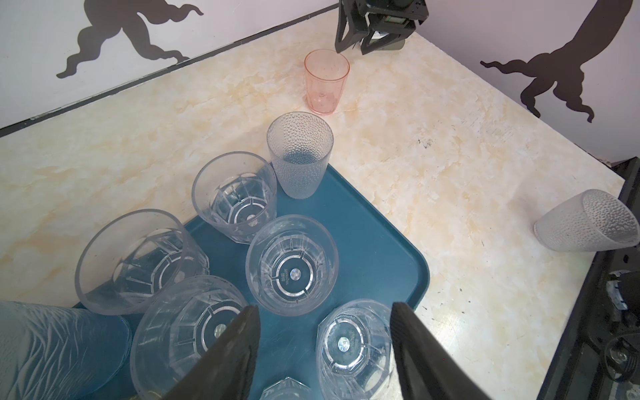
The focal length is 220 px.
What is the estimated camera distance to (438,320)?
0.929ft

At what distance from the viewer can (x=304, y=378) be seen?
0.239 meters

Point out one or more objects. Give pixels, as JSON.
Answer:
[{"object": "trayed glasses", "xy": [292, 267]}]

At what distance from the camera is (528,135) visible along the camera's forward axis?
0.449 meters

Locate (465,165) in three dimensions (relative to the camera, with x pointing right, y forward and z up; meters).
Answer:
(0.252, 0.398, 0.040)

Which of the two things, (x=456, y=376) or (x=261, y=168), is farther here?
(x=261, y=168)

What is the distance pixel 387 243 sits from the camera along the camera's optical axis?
0.315 m

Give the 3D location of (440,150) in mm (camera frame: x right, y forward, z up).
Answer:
(213, 407, 66)

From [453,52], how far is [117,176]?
2.537 ft

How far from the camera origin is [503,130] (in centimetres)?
44.9

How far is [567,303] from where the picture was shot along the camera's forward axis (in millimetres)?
310

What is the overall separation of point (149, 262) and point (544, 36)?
785mm

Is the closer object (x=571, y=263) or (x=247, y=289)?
(x=247, y=289)

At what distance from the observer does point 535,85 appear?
51.0 centimetres

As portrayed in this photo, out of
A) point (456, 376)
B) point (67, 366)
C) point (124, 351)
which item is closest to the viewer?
point (456, 376)

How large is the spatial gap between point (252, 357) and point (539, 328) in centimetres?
38.6

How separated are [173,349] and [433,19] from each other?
809mm

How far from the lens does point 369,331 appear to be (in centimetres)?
26.6
